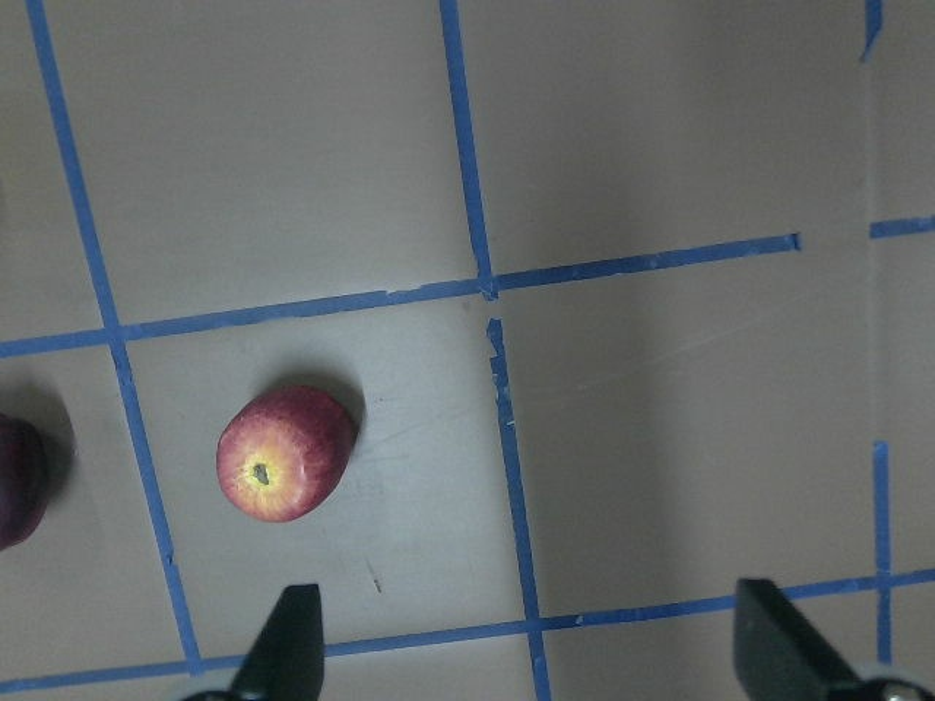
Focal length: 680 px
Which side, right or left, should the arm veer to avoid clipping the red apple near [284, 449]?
Right.
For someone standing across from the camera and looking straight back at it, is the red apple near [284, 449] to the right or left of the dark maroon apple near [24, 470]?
Left.
